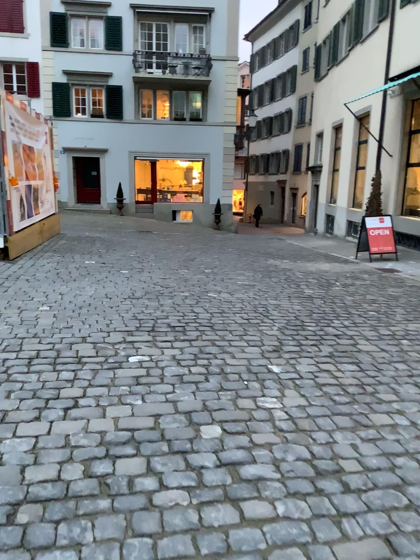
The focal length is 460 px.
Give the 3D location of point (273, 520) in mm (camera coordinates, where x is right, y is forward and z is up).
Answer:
(252, 1811, -966)

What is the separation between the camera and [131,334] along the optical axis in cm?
391

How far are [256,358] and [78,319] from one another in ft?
5.55

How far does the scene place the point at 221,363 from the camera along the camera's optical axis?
343 centimetres

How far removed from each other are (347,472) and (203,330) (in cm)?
216

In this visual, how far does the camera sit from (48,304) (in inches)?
182

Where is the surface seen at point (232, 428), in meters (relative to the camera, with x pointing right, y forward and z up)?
(0.12, 2.49, -0.83)

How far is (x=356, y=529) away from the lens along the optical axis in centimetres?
179

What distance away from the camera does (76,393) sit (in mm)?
2795

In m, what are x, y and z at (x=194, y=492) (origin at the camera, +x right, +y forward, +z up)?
(-0.06, 1.96, -0.93)

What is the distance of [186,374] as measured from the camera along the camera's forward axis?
320 centimetres

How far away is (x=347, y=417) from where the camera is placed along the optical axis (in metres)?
2.67

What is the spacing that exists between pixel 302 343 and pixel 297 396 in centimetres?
107

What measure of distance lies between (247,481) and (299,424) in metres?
0.62

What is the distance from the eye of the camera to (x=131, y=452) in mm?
2225

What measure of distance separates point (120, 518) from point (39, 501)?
0.35 metres

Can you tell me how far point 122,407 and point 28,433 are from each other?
0.53 m

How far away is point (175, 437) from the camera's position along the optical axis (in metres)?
2.38
